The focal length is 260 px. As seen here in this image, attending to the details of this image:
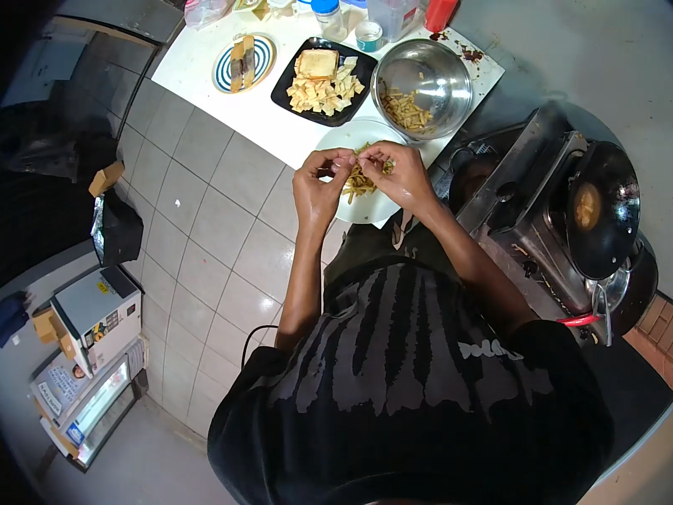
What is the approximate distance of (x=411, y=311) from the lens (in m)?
0.316

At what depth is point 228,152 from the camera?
1381 millimetres

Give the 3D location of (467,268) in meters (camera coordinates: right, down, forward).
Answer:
(0.188, 0.022, 0.340)

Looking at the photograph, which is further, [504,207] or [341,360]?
[504,207]

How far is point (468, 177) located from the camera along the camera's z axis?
1091 millimetres

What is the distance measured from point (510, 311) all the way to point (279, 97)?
0.686m

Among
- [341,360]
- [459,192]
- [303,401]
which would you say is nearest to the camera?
[303,401]

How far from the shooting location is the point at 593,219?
1.261 ft

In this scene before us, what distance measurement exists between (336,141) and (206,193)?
123.7 centimetres

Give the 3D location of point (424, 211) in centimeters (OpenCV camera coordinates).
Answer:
(12.0, -5.8, 33.9)

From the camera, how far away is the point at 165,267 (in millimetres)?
1698

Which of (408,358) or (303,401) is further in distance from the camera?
(408,358)

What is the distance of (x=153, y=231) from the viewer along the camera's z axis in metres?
1.647

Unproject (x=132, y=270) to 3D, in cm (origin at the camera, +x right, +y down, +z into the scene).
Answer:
(-182.3, 14.1, 176.3)

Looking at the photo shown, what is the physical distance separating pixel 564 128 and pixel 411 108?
44.4 cm

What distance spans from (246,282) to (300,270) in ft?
4.382

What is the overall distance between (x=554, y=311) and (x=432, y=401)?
0.779 metres

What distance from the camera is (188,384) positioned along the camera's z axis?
2.089 metres

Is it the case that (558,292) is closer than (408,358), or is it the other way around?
(408,358)

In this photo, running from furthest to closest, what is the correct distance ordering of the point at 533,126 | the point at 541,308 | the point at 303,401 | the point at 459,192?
the point at 459,192, the point at 541,308, the point at 533,126, the point at 303,401

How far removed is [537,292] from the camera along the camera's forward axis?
0.600m

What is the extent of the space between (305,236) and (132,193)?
203.7cm

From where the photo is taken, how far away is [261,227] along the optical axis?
1.494 meters
